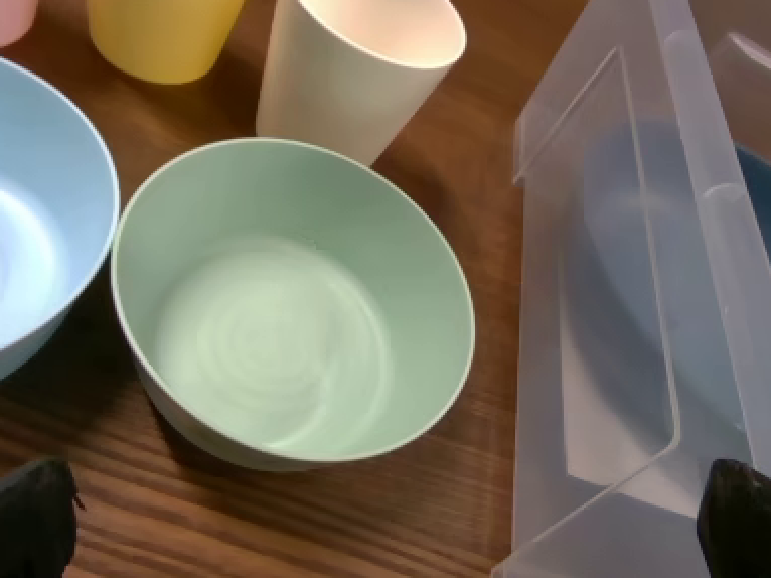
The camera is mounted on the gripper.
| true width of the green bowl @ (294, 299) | 114 millimetres |
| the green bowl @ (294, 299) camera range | 253 millimetres |
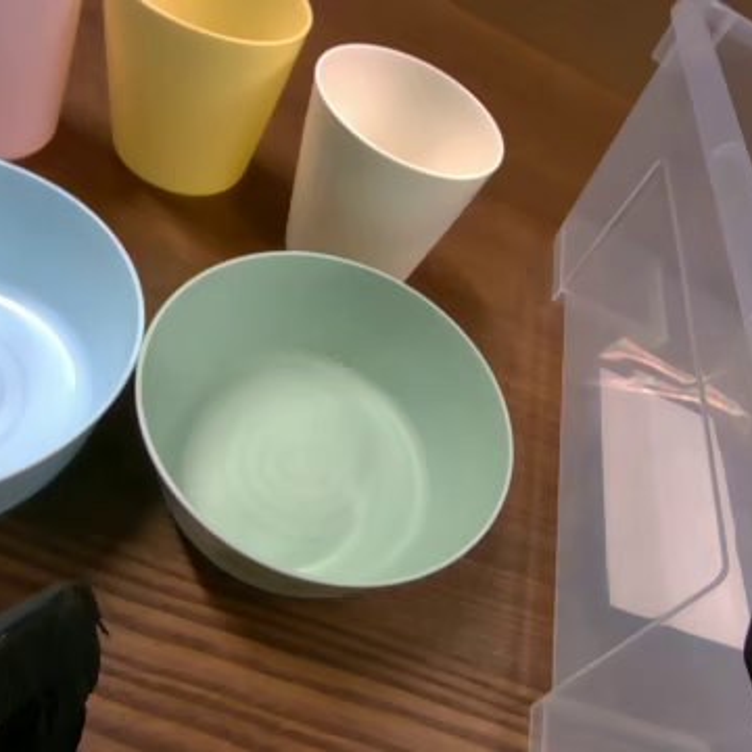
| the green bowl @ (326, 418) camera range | 253 millimetres |
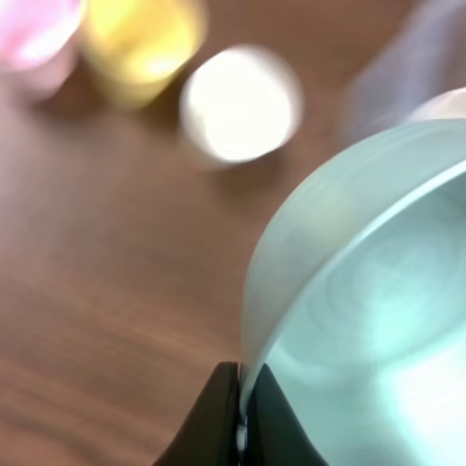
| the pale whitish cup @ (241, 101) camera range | 316 millimetres |
